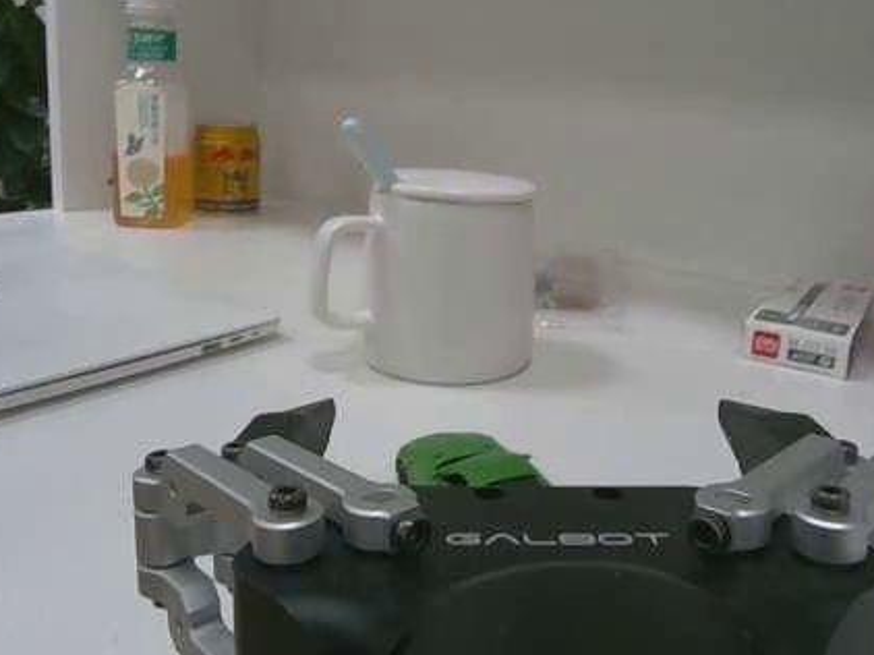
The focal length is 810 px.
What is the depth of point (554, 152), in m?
0.729
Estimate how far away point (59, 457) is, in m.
0.306
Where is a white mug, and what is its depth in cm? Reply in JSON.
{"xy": [446, 276], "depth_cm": 39.0}
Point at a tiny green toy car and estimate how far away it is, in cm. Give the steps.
Pixel: (469, 461)
Opposite edges: (396, 461), (530, 458)
Span in pixels = sqrt((530 - 396)^2 + (461 - 458)^2) = 134 px
Real span: about 5.0 cm
Depth = focal length * real span / span in pixels = 810 * 5.0 / 134 = 30.2 cm
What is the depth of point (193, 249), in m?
0.647
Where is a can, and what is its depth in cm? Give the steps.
Pixel: (222, 166)
Opposite edges: (227, 125), (227, 212)
Span in pixels = 212 - 125 = 87 px
Real span: about 8.3 cm
Depth = focal length * real span / span in pixels = 810 * 8.3 / 87 = 77.3 cm
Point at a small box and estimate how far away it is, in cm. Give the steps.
Pixel: (808, 328)
Opposite edges: (753, 311), (860, 335)
Span in pixels = sqrt((860 - 753)^2 + (335 - 311)^2) = 110 px
Real span: about 5.9 cm
Depth = focal length * real span / span in pixels = 810 * 5.9 / 110 = 43.4 cm
